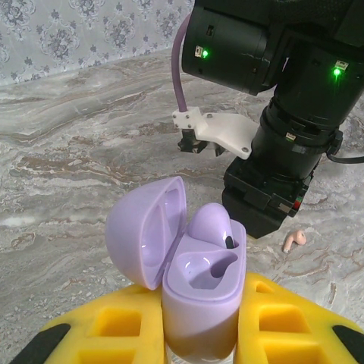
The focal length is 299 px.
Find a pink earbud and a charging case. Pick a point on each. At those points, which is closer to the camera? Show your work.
Pink earbud: at (295, 240), depth ~ 32.2 cm
Charging case: at (203, 292), depth ~ 6.8 cm
Comparison: 6.8 < 32.2
Closer: charging case
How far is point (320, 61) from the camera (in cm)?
18.4
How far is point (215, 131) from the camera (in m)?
0.270
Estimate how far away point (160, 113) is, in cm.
46.0
